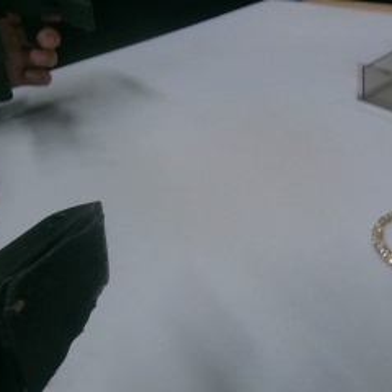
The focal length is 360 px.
**Depth to the spot at (237,268), please.
Options: 10.1 cm | 31.9 cm | 17.9 cm**
17.9 cm

**Is the spot at (337,270) less than 6.6 cm from the camera?
Options: No | Yes**
No

**Compare the depth of the spot at (322,101) and the spot at (335,306). Which is farther?
Options: the spot at (335,306) | the spot at (322,101)**
the spot at (322,101)

**Depth check: which is nearer the camera, the spot at (175,347) or the spot at (144,297)?
Options: the spot at (175,347) | the spot at (144,297)**
the spot at (175,347)

